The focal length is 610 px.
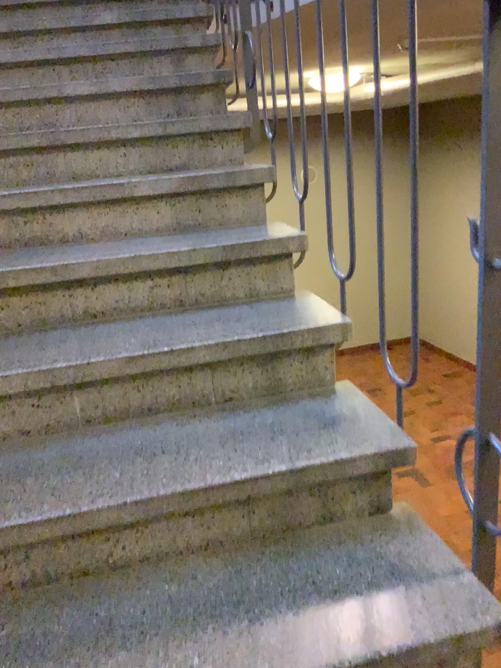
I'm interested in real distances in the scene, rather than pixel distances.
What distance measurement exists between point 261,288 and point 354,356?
0.33m

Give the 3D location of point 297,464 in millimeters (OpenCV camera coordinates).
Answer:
(89, 245, 1143)

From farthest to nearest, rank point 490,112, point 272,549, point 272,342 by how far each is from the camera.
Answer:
1. point 272,342
2. point 272,549
3. point 490,112

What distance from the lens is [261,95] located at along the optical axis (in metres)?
1.93

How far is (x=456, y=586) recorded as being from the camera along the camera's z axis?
1043mm

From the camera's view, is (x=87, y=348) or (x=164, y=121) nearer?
(x=87, y=348)

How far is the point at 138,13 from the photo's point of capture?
2672 mm

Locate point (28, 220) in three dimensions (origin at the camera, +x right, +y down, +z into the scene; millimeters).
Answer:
(-667, -340, 1806)

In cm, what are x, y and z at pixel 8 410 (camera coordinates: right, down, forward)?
(-52, 17, 131)

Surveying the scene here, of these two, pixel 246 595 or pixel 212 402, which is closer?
pixel 246 595

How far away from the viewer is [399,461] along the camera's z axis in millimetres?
1186

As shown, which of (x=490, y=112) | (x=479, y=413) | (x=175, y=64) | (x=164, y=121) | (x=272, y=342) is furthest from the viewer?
(x=175, y=64)

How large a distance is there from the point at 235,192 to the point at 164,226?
24cm

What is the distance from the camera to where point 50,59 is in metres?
2.48

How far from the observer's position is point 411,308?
4.07ft

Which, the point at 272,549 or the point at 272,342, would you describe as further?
the point at 272,342

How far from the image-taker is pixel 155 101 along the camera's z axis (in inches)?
89.6

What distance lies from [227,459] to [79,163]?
133cm

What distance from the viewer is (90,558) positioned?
1142mm

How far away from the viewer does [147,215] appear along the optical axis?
186cm

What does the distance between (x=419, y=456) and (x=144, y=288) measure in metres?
0.81

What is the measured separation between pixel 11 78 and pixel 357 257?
5.68 feet

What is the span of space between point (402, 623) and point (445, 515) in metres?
0.29
